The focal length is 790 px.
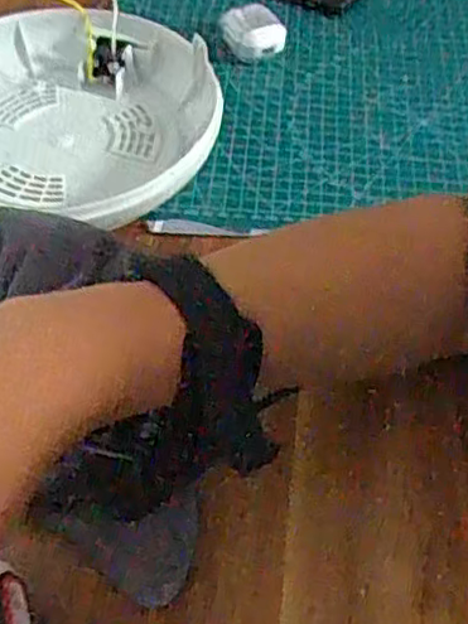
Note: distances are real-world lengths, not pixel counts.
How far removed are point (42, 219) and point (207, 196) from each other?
0.125 metres

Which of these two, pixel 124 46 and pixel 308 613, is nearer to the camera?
pixel 308 613

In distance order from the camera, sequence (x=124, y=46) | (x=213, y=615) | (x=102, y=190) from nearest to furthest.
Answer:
(x=213, y=615), (x=102, y=190), (x=124, y=46)

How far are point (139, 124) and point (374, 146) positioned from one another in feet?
0.511

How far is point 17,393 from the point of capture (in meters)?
0.238

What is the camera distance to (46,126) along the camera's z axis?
1.723 ft

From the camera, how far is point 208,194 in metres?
0.491

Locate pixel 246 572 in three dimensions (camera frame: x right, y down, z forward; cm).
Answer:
(0.6, 11.4, 34.6)

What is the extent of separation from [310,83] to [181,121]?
0.107m

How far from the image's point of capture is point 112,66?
53.9cm

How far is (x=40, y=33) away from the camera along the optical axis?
55.8 centimetres

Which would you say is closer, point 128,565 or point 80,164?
point 128,565

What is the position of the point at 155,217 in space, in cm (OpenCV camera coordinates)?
(-4.7, -5.8, 48.1)

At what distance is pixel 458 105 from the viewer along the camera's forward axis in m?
0.550

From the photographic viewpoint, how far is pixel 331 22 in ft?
2.007

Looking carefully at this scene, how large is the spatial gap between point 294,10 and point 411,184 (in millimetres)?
204

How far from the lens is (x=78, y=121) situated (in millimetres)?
527

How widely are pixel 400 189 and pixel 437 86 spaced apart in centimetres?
11.0

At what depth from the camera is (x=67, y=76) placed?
0.579 m

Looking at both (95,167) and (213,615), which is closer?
(213,615)

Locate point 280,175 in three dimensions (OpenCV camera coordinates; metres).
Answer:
(0.030, -0.088, 0.511)

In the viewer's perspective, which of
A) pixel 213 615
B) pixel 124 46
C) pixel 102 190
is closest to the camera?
pixel 213 615

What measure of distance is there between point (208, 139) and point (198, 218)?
51 mm
